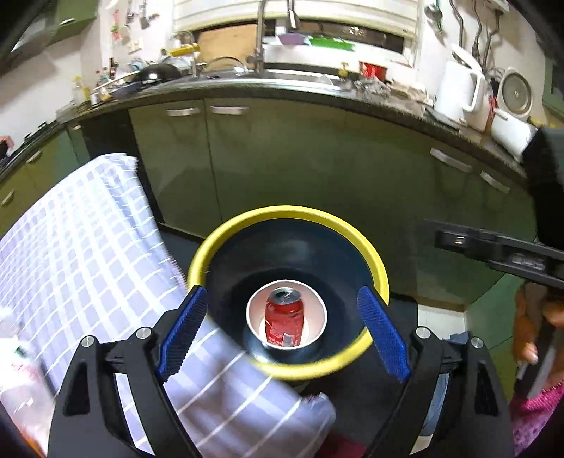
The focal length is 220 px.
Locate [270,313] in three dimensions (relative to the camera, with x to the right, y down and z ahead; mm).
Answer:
(-15, 137, 343)

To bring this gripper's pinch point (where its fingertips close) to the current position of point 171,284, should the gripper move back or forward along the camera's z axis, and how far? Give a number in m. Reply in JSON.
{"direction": "forward", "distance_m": 0.045}

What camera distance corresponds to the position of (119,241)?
0.201 m

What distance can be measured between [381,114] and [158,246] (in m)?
0.525

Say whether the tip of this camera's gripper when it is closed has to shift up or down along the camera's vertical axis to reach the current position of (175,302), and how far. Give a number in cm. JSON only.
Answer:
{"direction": "down", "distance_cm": 2.5}

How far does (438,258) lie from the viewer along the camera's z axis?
25.57 inches

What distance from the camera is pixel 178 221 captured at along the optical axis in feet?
3.352

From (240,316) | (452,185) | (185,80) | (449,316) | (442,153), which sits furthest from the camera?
(449,316)

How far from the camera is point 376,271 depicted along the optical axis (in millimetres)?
246

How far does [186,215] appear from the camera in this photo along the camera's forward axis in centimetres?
95.6

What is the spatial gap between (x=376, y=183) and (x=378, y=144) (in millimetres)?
116

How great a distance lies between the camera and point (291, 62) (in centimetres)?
80.8

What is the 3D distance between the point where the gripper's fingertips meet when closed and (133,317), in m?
0.134

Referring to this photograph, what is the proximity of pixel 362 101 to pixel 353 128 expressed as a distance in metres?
0.077

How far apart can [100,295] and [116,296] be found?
2.3 cm

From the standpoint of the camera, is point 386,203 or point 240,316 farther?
point 386,203

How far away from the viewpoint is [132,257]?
189 millimetres

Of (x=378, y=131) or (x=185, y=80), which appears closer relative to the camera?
(x=378, y=131)

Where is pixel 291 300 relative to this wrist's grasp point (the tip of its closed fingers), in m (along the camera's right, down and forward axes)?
(0.019, 0.079, 0.216)

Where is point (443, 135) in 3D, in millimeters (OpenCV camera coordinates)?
(402, -236, 377)

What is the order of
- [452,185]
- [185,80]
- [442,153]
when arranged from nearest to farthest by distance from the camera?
[442,153] < [452,185] < [185,80]

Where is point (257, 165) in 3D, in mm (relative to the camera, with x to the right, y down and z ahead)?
(-70, -203, 644)

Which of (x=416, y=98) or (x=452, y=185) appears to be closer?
(x=452, y=185)

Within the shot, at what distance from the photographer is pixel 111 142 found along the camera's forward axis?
0.766 metres

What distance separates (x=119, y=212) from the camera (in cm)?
23.3

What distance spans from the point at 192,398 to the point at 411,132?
0.610 metres

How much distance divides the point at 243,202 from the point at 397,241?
0.562 m
